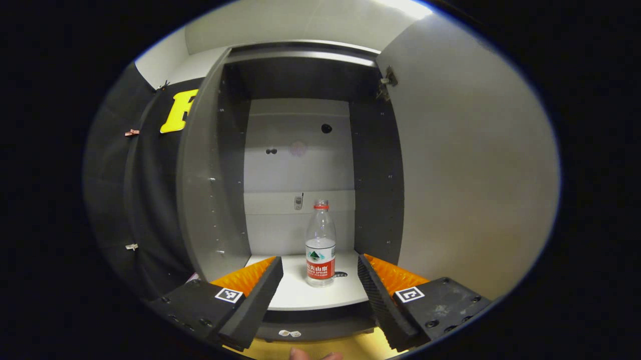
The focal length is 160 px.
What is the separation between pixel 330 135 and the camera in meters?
0.529

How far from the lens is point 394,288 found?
7.7cm

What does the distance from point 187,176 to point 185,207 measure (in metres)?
0.051

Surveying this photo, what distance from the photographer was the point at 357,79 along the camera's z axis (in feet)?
1.158

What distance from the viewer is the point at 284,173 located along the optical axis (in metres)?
0.488

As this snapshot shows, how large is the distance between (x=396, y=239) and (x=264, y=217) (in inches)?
14.62

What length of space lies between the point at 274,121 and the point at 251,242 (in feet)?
1.517

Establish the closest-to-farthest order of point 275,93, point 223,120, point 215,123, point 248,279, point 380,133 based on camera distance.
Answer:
point 248,279 < point 215,123 < point 223,120 < point 380,133 < point 275,93

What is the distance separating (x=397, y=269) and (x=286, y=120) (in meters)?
0.541

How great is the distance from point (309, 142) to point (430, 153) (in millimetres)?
390

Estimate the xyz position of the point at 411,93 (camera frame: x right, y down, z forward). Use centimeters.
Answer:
(16.0, -17.4, 20.1)

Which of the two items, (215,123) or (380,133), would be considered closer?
(215,123)

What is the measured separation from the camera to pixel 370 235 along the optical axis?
385mm

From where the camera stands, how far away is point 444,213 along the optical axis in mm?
161

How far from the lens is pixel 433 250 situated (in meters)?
0.166

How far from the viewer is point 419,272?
0.592 feet

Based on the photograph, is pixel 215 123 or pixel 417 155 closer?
pixel 417 155

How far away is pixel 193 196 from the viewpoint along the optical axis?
19.0 cm

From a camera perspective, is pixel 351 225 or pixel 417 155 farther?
pixel 351 225

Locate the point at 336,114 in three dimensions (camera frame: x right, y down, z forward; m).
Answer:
(0.064, -0.280, 0.538)

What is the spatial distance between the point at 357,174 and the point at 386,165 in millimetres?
170

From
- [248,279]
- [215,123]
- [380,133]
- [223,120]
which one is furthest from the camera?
[380,133]

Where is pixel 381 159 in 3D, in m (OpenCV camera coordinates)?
(0.143, -0.059, 0.343)
